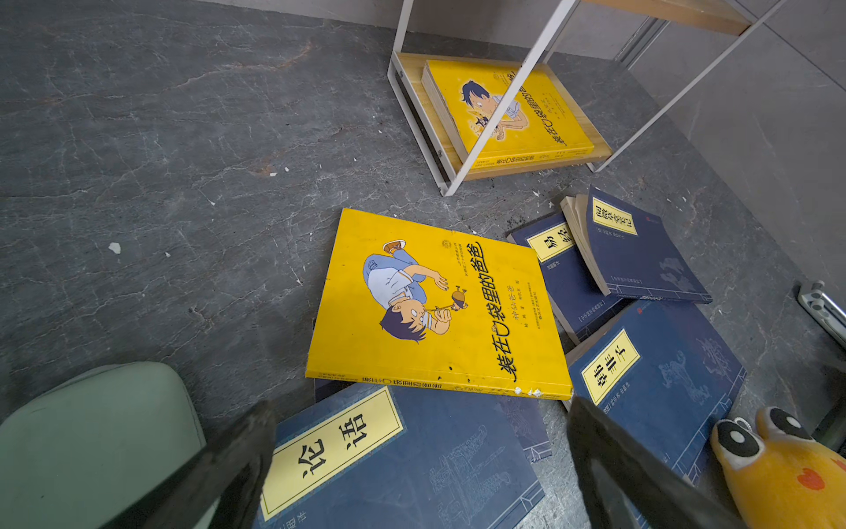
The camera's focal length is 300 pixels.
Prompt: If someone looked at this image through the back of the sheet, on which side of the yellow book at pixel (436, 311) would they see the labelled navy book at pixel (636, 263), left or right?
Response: left

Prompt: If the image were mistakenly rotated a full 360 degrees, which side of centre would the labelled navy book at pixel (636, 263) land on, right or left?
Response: right

